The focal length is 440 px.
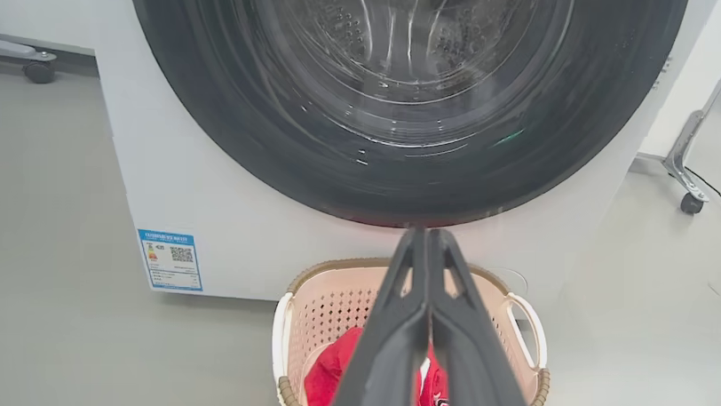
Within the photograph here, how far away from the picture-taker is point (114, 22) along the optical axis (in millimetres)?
390

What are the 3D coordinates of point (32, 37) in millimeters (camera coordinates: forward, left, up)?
(913, 656, 332)

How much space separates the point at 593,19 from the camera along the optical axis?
339 millimetres

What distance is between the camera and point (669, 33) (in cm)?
31.9

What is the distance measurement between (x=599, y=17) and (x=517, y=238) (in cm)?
27.2

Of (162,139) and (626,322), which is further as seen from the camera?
(626,322)

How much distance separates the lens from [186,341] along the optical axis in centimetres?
57.0

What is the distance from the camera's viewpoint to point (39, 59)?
95.9cm

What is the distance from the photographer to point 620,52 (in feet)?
1.126

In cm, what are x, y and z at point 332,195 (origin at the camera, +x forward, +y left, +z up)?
(44.7, 2.7, 0.8)

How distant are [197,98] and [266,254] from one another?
21.7 centimetres

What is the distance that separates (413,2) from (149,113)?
27.5 centimetres

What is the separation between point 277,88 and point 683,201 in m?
1.065

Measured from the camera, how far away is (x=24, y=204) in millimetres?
714

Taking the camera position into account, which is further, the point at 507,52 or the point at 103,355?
the point at 103,355

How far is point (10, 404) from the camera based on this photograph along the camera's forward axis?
0.491 meters

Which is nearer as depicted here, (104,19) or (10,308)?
(104,19)

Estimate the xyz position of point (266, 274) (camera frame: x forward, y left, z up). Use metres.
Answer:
(0.570, 0.113, -0.087)

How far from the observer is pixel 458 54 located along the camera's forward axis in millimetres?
418

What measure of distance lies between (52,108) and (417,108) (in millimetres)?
842

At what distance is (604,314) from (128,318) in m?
0.689
